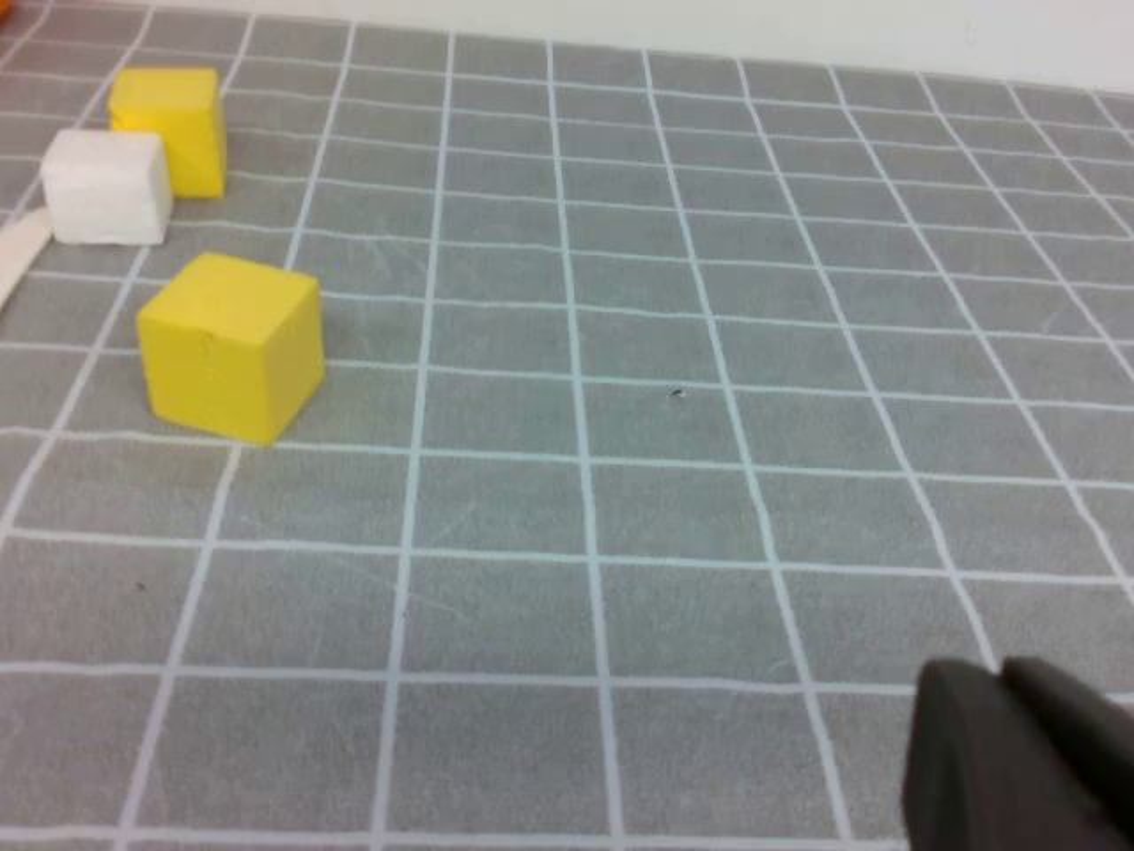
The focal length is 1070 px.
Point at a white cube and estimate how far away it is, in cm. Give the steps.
Pixel: (108, 194)
Edge pixels: (106, 132), (106, 243)
Apparent size = 243 − 132 = 111 px
Physical size ≈ 3.8 cm
Depth = focal length × physical size ÷ apparent size = 1070 × 3.8 ÷ 111 = 36.6 cm
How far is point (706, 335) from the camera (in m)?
0.365
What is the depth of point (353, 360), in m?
0.334
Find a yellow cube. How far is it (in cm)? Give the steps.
Pixel: (231, 335)
Edge pixels: (139, 325), (323, 369)
Apparent size = √((323 − 139)² + (369 − 325)²) = 189 px
Physical size ≈ 5.3 cm
Depth = focal length × physical size ÷ apparent size = 1070 × 5.3 ÷ 189 = 30.0 cm
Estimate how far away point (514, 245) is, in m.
0.398
